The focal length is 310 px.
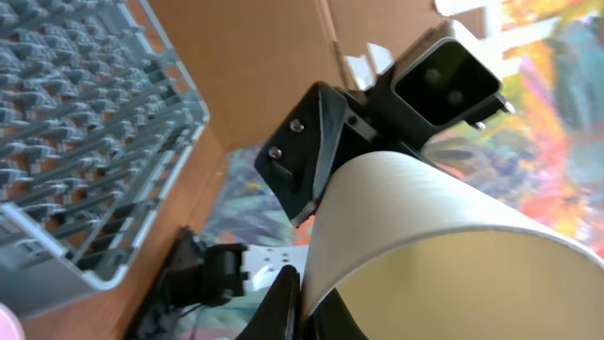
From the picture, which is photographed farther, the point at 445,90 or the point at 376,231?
the point at 445,90

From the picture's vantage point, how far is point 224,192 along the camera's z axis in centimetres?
105.8

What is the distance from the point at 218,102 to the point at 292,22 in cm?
31.0

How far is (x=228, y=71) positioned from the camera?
870mm

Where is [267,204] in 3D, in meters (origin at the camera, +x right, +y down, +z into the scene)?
(-0.126, 0.118, 1.085)

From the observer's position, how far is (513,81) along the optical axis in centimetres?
93.1

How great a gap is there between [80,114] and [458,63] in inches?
20.10

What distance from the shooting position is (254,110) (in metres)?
0.928

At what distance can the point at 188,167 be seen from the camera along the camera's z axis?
750mm

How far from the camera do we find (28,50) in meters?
0.406

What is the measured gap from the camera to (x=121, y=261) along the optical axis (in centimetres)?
35.9

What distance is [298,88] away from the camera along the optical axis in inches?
35.35

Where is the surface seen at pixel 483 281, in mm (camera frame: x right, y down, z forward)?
(62, 38, 104)

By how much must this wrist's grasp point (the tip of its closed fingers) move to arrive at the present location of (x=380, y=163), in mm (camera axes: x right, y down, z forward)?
(30, -36, 20)

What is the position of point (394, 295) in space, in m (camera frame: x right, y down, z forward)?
(0.036, 0.050, 0.122)

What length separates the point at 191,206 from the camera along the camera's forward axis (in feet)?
2.324

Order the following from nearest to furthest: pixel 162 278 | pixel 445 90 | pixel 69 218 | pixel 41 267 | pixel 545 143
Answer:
pixel 445 90
pixel 41 267
pixel 69 218
pixel 162 278
pixel 545 143

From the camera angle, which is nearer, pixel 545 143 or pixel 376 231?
pixel 376 231

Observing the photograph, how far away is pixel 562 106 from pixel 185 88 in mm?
1116

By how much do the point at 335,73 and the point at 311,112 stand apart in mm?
772

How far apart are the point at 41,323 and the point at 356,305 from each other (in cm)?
40.5

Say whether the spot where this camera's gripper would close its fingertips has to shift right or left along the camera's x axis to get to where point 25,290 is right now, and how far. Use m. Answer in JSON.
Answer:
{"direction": "left", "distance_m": 0.277}

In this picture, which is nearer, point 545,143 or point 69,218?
point 69,218

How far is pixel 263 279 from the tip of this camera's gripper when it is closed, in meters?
0.402

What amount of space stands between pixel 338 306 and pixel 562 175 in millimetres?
1333

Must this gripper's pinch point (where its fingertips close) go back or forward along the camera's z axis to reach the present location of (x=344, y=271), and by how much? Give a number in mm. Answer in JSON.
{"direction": "back", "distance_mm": 29}

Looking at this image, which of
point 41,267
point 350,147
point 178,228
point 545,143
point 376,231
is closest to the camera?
point 376,231
